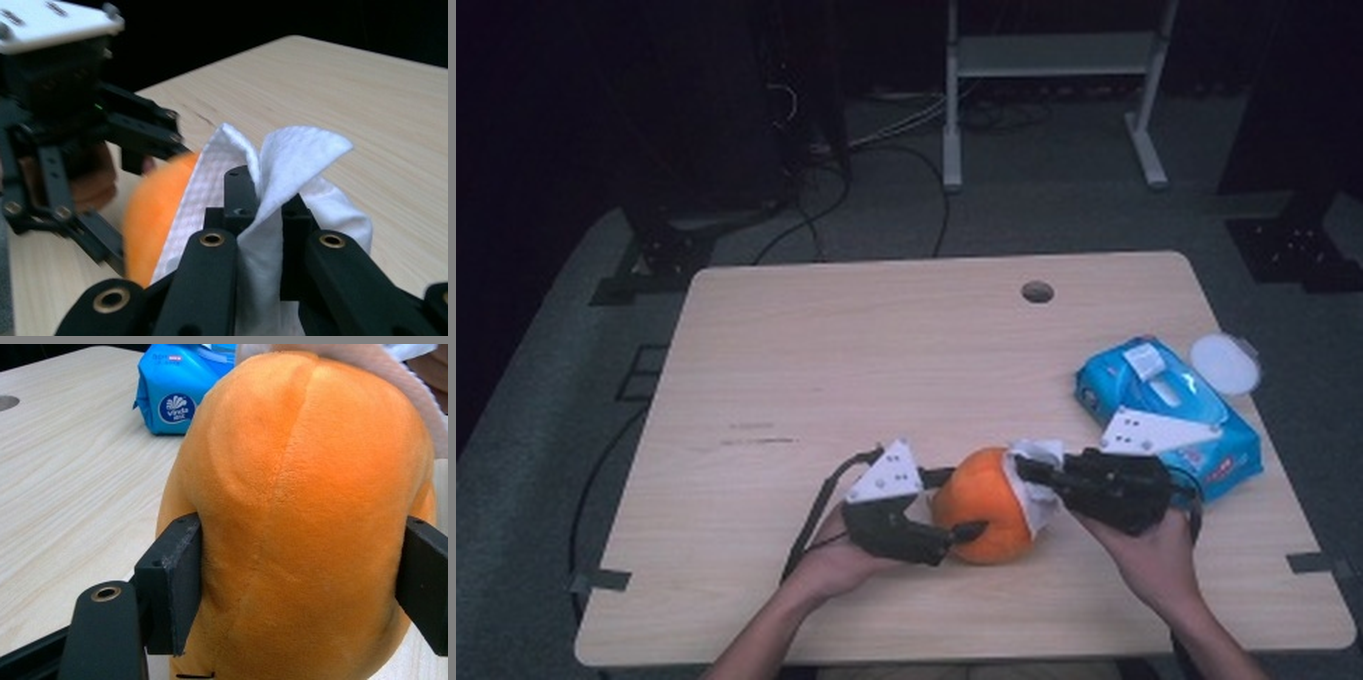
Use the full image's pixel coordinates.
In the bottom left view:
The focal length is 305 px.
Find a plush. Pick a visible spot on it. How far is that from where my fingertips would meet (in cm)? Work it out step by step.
Where the fingertips would meet: pixel (294, 532), depth ≈ 11.4 cm
Plush: pixel (301, 526), depth ≈ 7.1 cm
Forward = object depth − fingertip depth = 7.1 − 11.4 = -4.3 cm
Right of the fingertips ≈ -0.2 cm
Down from the fingertips ≈ -0.4 cm
Total distance = √(forward² + right² + down²) = √((-4.3)² + (-0.2)² + (-0.4)²) = 4.3 cm
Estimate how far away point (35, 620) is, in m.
0.162
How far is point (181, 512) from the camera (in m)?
0.094
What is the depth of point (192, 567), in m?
0.078
